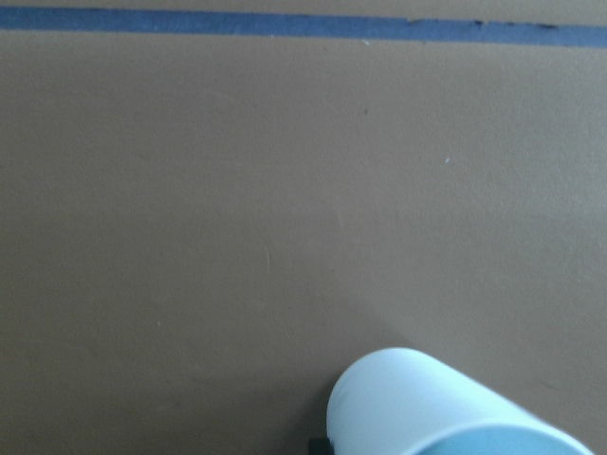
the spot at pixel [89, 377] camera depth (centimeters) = 18.8
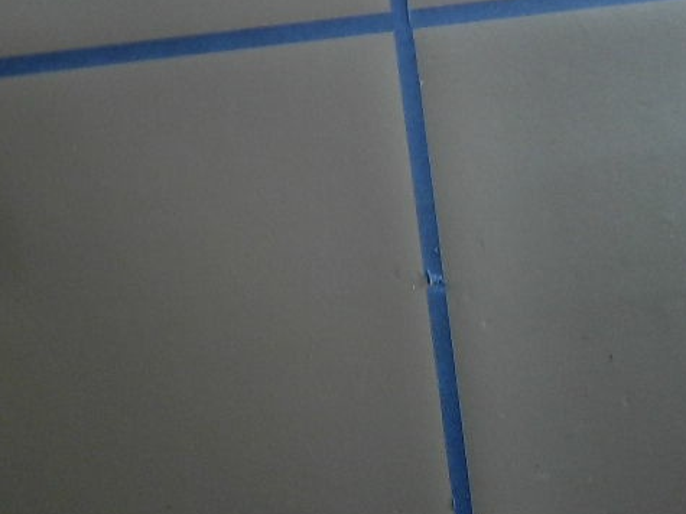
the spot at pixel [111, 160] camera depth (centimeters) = 33.6
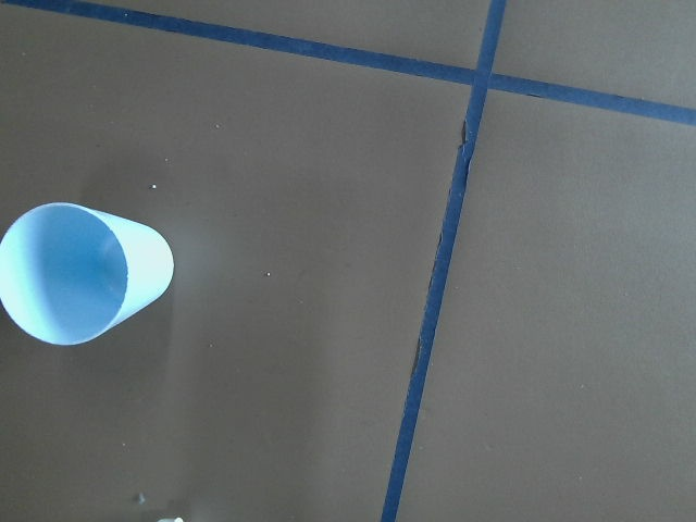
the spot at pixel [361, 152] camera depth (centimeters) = 34.0
